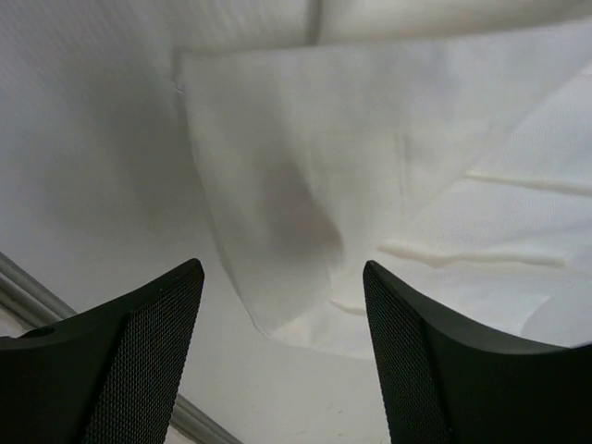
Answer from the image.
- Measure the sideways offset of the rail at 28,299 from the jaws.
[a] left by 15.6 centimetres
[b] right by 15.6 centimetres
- a
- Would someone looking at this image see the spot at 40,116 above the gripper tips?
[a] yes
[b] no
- a
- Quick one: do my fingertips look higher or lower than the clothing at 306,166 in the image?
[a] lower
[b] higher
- a
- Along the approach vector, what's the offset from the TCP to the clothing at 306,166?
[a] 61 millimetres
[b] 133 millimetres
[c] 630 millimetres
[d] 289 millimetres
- a
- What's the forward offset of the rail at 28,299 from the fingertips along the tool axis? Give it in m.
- 0.020 metres
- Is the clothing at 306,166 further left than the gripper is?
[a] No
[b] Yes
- a
